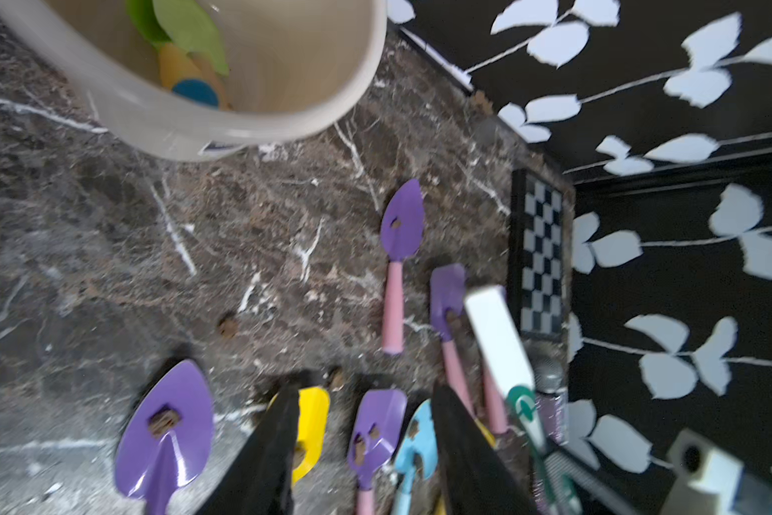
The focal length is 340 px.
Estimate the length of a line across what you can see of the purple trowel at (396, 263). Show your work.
True size ≈ 20.7 cm
Edge pixels: (382, 348), (410, 180)
Apparent size = √((410 - 382)² + (348 - 180)²) = 170 px
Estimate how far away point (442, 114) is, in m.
0.543
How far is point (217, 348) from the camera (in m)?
0.317
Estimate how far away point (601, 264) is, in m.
0.763
